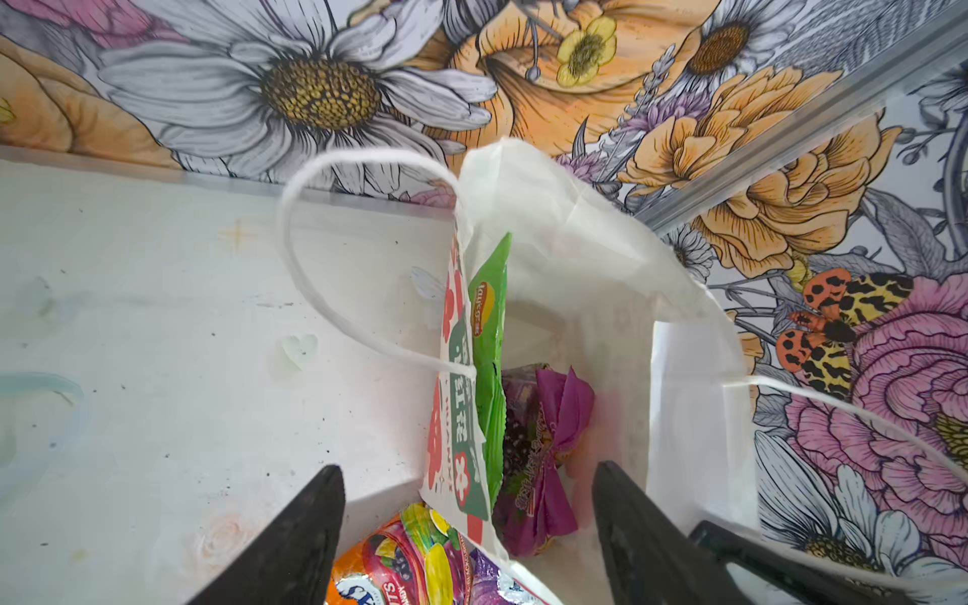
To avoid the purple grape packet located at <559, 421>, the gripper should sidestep left.
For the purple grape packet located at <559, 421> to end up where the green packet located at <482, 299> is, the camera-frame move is 6.0 cm left, 8.7 cm up and 6.7 cm back.
